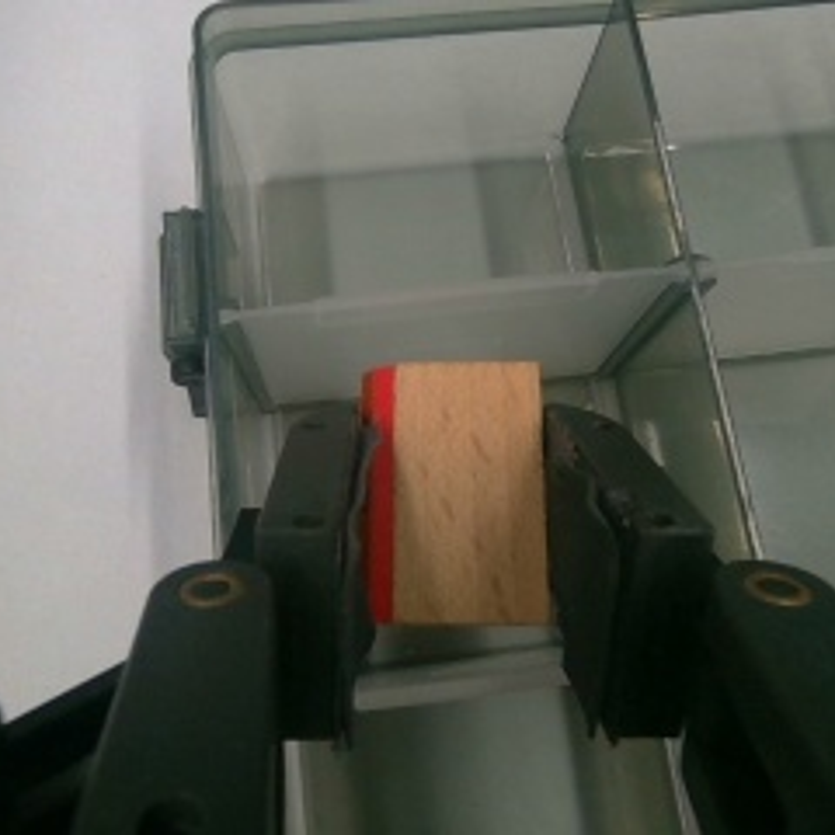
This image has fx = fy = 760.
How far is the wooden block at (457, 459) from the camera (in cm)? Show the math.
True span ≈ 3.0 cm
Opposite edges: (457, 363), (457, 624)
Apparent span = 624 - 363 = 261 px
Depth = focal length * true span / apparent span = 760 * 3.0 / 261 = 8.7 cm
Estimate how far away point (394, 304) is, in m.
0.097
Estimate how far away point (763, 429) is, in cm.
13.8
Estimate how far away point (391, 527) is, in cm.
8.6
